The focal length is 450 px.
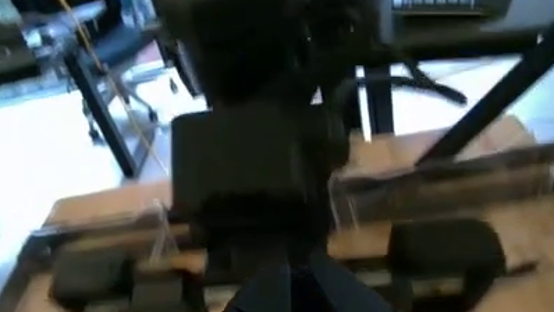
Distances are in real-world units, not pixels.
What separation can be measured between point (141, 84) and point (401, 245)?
3.27 metres

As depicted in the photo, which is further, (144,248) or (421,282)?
(144,248)

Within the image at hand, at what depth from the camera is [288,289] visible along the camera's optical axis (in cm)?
8.1

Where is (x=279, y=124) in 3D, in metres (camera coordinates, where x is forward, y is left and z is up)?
(0.154, -0.001, 0.010)

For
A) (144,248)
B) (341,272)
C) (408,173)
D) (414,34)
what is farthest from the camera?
(414,34)

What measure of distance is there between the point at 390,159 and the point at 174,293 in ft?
1.60

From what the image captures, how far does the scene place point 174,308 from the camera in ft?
0.55

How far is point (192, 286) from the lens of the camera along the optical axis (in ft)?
0.61

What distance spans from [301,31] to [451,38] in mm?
644

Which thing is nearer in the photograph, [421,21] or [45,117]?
[421,21]

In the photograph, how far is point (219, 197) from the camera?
0.494ft

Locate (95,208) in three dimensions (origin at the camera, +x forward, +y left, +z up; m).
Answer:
(0.695, 0.286, -0.083)

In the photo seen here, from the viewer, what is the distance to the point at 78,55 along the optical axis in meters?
2.12

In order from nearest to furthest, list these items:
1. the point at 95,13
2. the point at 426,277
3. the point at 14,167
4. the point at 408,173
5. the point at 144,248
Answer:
the point at 426,277
the point at 408,173
the point at 144,248
the point at 95,13
the point at 14,167

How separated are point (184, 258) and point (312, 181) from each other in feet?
1.48

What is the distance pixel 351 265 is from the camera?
200 millimetres

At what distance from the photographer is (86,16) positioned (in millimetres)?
2194

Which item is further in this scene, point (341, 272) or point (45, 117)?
point (45, 117)

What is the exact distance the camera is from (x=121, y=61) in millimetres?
2807

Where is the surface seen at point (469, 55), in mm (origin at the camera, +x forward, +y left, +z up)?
(764, -315, 163)

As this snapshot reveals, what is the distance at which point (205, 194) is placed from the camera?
0.489ft

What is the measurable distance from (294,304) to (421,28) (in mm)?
803

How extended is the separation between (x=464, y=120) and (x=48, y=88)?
3.72 metres
